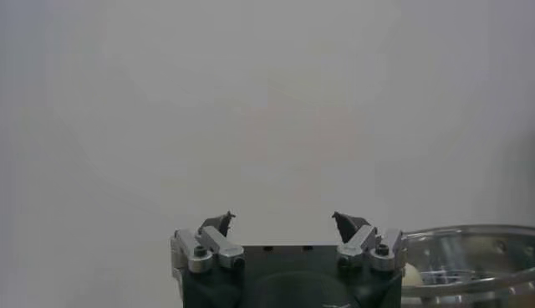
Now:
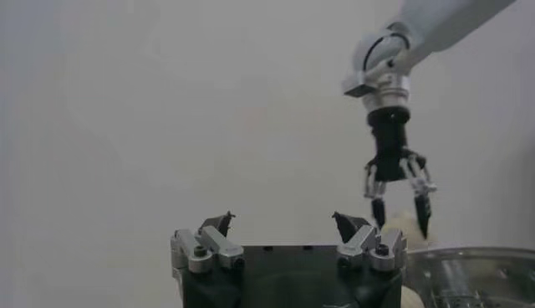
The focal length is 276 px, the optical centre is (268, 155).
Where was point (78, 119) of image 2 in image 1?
[84, 106]
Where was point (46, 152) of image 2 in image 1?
[54, 139]
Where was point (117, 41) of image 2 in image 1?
[118, 27]
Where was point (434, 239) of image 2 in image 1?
[435, 219]
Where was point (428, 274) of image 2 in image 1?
[427, 252]
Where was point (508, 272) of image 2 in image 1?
[505, 248]
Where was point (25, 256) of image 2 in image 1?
[40, 239]
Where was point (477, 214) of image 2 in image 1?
[479, 195]
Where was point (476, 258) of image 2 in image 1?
[474, 235]
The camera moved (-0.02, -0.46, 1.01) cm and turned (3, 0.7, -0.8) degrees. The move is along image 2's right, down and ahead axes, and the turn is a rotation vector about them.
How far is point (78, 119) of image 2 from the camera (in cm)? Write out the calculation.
Same point in image 1: (84, 106)
Lens distortion: small
With the camera's turn undone = (84, 106) rotated by (-3, -0.7, 0.8) degrees = (81, 118)
Shift in x = 81 - 78 = 3 px, too small to triangulate
Depth ≈ 64.2 cm
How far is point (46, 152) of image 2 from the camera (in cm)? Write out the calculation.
Same point in image 1: (54, 139)
Lens distortion: small
With the camera's turn undone = (54, 139) rotated by (-3, -0.7, 0.8) degrees = (49, 150)
Shift in x = 49 - 46 = 3 px, too small to triangulate
Depth ≈ 62.7 cm
